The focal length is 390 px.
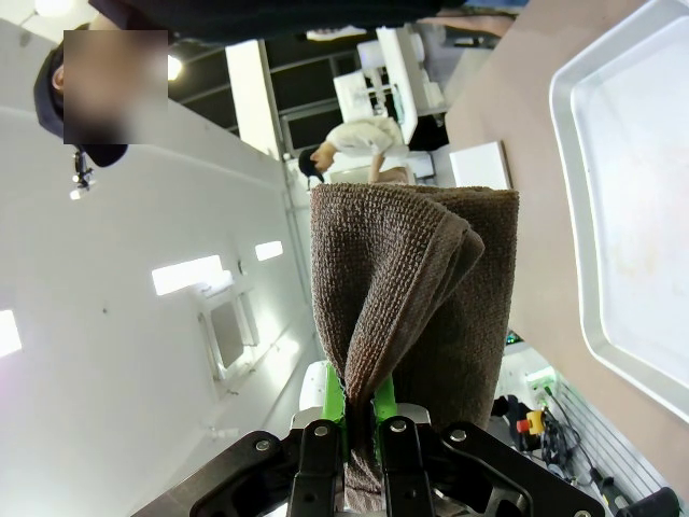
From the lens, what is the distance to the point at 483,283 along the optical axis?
0.469 ft

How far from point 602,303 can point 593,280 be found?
3.3 centimetres

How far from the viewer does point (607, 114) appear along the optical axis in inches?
13.18

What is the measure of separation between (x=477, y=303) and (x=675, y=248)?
0.296 m

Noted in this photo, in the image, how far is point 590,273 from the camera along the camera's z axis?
16.82 inches

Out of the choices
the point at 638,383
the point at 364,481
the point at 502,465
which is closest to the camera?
the point at 502,465

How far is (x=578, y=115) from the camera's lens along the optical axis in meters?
0.391

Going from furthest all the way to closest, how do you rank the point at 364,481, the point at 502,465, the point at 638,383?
1. the point at 638,383
2. the point at 364,481
3. the point at 502,465

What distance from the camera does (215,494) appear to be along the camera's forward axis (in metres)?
0.080

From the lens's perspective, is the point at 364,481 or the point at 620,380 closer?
the point at 364,481

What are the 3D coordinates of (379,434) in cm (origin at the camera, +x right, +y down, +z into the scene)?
(1.2, 4.5, 10.1)

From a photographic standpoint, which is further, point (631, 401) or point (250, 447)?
point (631, 401)

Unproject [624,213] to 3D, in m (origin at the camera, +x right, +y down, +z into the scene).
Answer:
(0.321, -0.063, 0.351)

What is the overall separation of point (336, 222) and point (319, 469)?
8.0 centimetres

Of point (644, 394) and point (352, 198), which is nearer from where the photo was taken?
point (352, 198)

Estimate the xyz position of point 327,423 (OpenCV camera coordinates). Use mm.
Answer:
(-2, 42, 102)

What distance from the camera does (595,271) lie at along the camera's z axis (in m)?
0.427

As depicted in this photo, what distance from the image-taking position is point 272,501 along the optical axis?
9.3cm

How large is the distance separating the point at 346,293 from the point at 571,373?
2.005ft

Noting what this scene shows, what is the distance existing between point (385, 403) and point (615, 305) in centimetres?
44.0

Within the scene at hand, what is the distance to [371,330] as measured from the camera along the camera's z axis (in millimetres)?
121

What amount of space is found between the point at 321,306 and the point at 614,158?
0.403 metres

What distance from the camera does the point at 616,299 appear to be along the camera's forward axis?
15.69 inches
